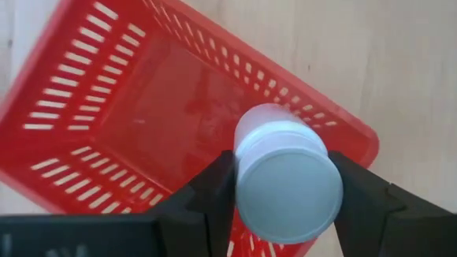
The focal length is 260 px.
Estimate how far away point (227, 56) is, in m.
0.128
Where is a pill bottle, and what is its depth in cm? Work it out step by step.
Location: (285, 182)
Endpoints: (236, 175), (339, 172)
Size in pixels = √((339 - 236)² + (175 - 172)²) = 103 px
Real size ≈ 3.3 cm
Distance from the camera = focal length · real size / size in pixels = 260 · 3.3 / 103 = 8.3 cm
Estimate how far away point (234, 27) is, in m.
0.163
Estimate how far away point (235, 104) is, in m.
0.164
